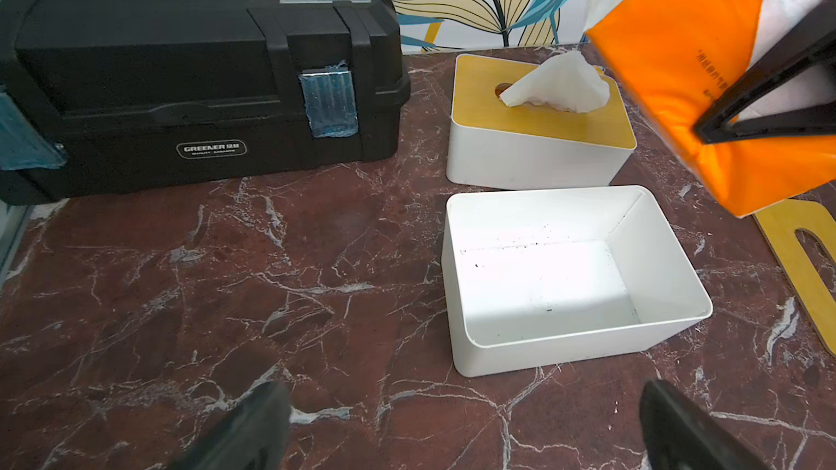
**How far left/right must the TCP travel to sit in line with the orange pack, in inches? Number only. Positive means right.**
4.2

**The toolbox at (148, 57) is on the left or the right of the end effector?**
left

**Would you say the tissue box at (527, 145) is left or right of the gripper?**
right

**In the hand cam, gripper up or down to aim squarely at the toolbox at (148, 57)?**
up

